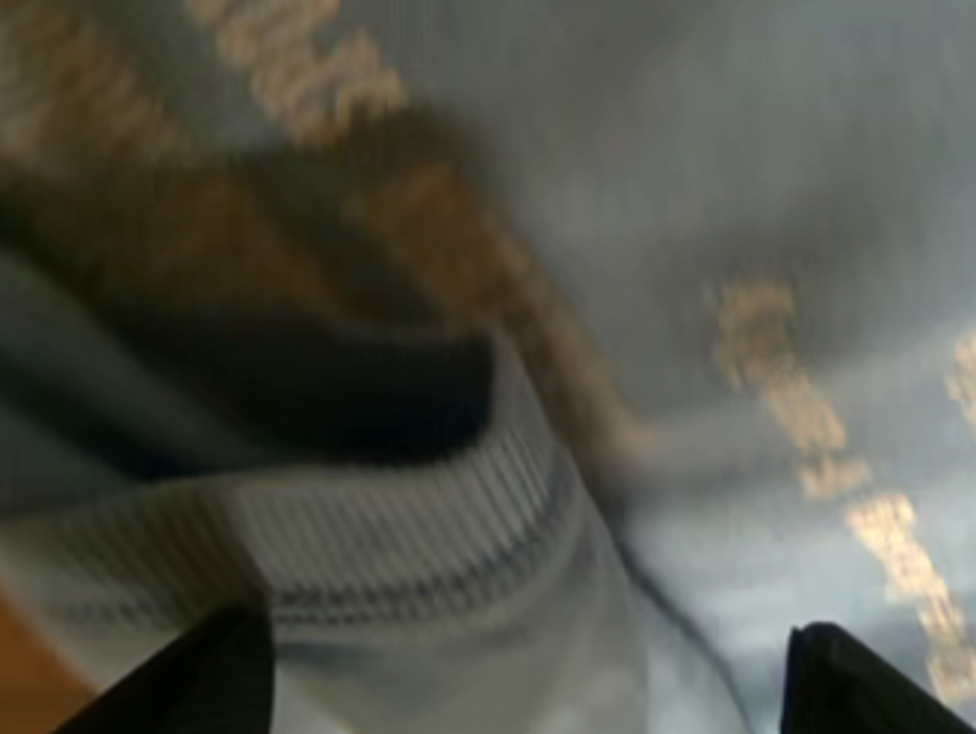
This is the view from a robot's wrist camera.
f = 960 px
Query: How far is the grey-beige garment located at (947, 78) laterally from where the fingertips are?
Result: right by 38 mm
Query: What's the camera's distance to the grey-beige garment located at (947, 78)?
Result: 87 mm
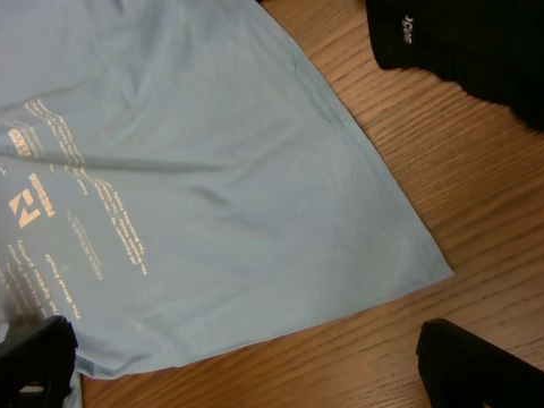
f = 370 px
Query: How far is the grey-beige garment located at (142, 187) laterally from where the fingertips are?
Result: left by 107 mm
Query: What's the camera's distance to the grey-beige garment located at (142, 187)?
Result: 374 mm
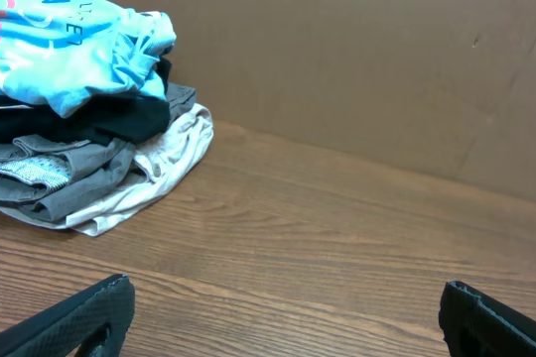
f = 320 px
Query: How far is the grey-beige garment located at (0, 187) laterally from where the fingertips are?
Result: left by 247 mm
Query: What's the camera's distance to the grey-beige garment located at (0, 187)?
Result: 273 mm
